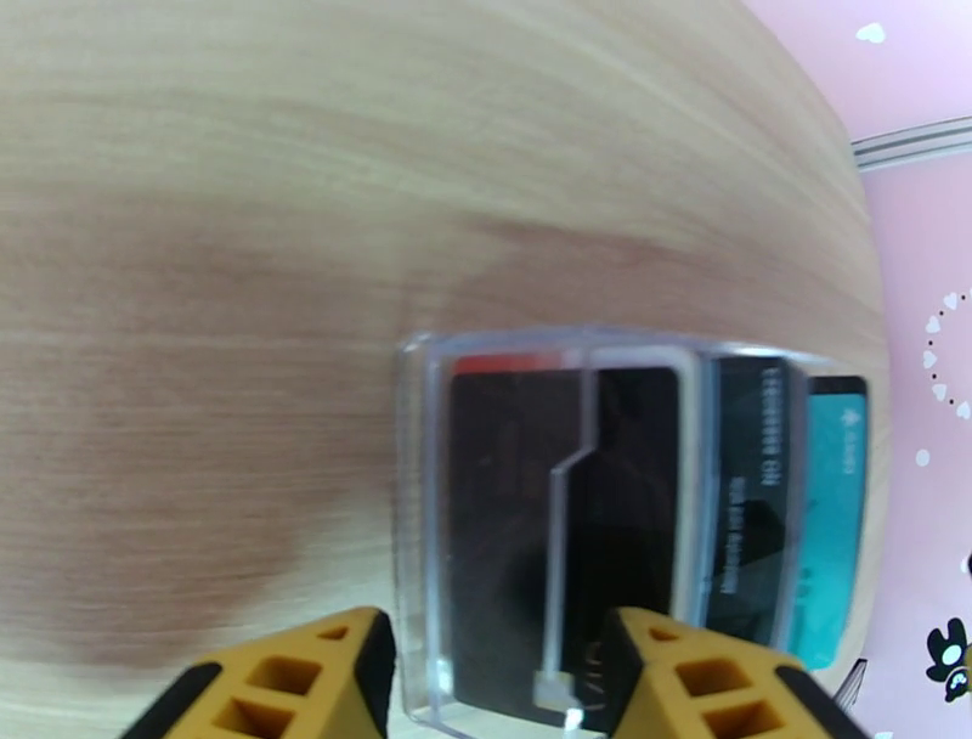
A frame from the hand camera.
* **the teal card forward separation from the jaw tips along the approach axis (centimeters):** 2.7
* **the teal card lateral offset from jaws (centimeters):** right by 9.6
